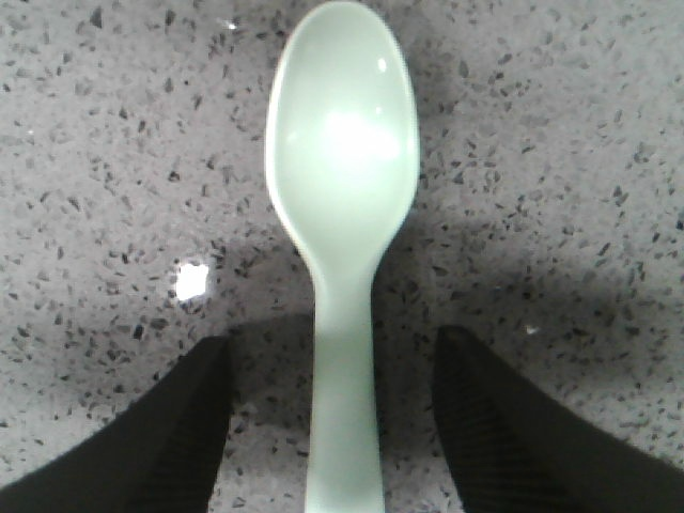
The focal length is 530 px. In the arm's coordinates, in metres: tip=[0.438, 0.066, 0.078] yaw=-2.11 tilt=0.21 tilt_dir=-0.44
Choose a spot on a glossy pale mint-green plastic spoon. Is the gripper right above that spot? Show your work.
Glossy pale mint-green plastic spoon: pixel (343, 122)
Spot straight below the gripper: (329, 356)
Gap right in the picture: about 0.002 m
Gap up in the picture: about 0.055 m
Picture right, in the arm's axes = (cos(yaw), sin(yaw)) = (cos(-2.11), sin(-2.11)) = (-0.513, -0.858)
Picture up, in the arm's axes = (-sin(yaw), cos(yaw)) = (0.858, -0.513)
Move = gap right * picture right + gap up * picture up = 0.002 * (-0.513, -0.858) + 0.055 * (0.858, -0.513) = (0.046, -0.030) m
Goal = tip + move = (0.438, 0.066) + (0.046, -0.030) = (0.484, 0.036) m
Distance to move = sqrt(0.046^2 + (-0.030)^2) = 0.055 m
Lined up (within 0.02 m)? 0.055 >= 0.02, so no
